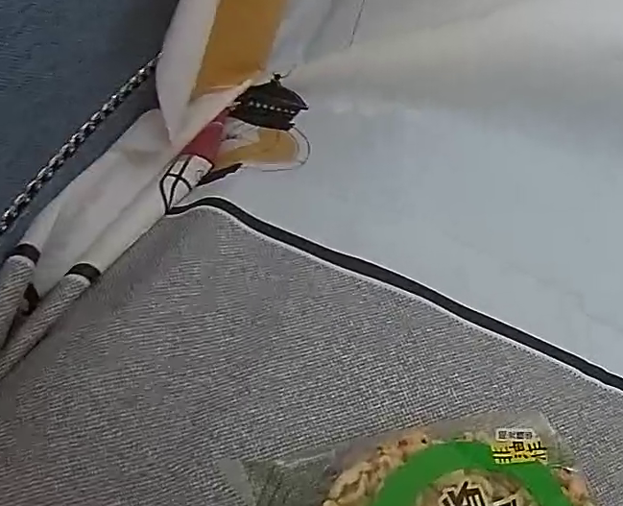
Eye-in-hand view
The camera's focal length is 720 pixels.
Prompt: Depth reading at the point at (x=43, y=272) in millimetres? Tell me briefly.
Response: About 220 mm from the camera.

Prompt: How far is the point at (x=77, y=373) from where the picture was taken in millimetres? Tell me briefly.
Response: 203 mm or so.

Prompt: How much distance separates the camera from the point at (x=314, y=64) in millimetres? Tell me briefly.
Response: Depth: 310 mm.

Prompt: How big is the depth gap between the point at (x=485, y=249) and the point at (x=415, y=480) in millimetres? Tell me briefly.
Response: Around 93 mm deeper.

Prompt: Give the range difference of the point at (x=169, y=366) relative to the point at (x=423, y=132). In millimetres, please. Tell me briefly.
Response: My estimate is -85 mm.

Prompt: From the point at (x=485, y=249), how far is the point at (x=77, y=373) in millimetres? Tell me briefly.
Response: 149 mm or so.

